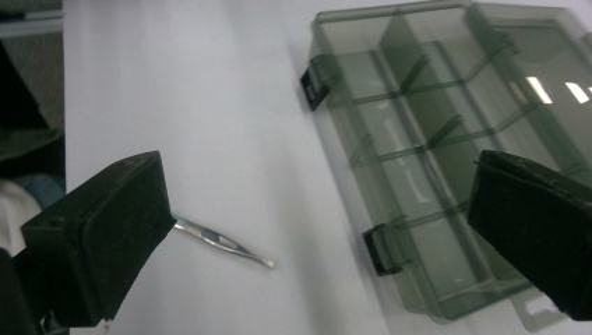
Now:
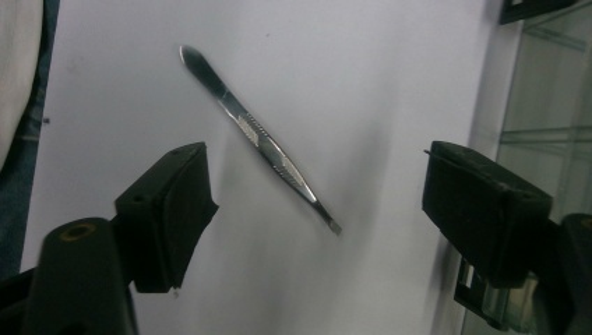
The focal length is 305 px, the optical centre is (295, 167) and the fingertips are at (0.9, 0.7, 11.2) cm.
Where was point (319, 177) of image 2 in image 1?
[248, 239]
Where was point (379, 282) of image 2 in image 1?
[322, 290]
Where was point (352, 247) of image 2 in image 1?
[289, 273]
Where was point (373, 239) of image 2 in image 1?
[303, 261]
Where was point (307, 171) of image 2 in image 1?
[238, 238]
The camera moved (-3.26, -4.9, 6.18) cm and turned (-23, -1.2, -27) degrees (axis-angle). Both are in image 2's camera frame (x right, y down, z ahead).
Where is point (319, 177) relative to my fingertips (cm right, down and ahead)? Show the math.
Same point in image 1: (248, 239)
Lens distortion: small
Without the rotation = (248, 239) rotated by (23, 1.2, 27) degrees = (256, 91)
Disparity in y = 91 - 177 = -86 px
Pixels from centre = 91 - 167 = -76 px
Depth = (focal length × move down - pixels from centre × move ahead) / disparity = (305 × (-4.9) - (-76) × 6.18) / (-86) = (-1494.5 - (-469.68)) / (-86) = -1024.82 / (-86) = 11.9 cm
Right of the camera = (x - centre x) × depth / focal length = (319 - 295) × 11.9 / 305 = 0.9 cm
Down from the camera = (y - centre y) × depth / focal length = (177 - 167) × 11.9 / 305 = 0.4 cm
From the fingertips = (right, down, depth) - fingertips = (0.9, 0.4, 11.9) - (0.9, 0.7, 11.2) = (0.0, -0.3, 0.7) cm
Between the fingers? maybe
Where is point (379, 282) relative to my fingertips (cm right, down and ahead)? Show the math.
Same point in image 1: (322, 290)
Lens distortion: small
Without the rotation = (322, 290) rotated by (23, 1.2, 27) degrees = (299, 166)
Disparity in y = 166 - 282 = -116 px
Pixels from centre = 166 - 167 = -1 px
Depth = (focal length × move down - pixels from centre × move ahead) / disparity = (305 × (-4.9) - (-1) × 6.18) / (-116) = (-1494.5 - (-6.18)) / (-116) = -1488.32 / (-116) = 12.8 cm
Right of the camera = (x - centre x) × depth / focal length = (379 - 295) × 12.8 / 305 = 3.5 cm
Down from the camera = (y - centre y) × depth / focal length = (282 - 167) × 12.8 / 305 = 4.8 cm
From the fingertips = (right, down, depth) - fingertips = (3.5, 4.8, 12.8) - (0.9, 0.7, 11.2) = (2.6, 4.1, 1.6) cm
Between the fingers? no
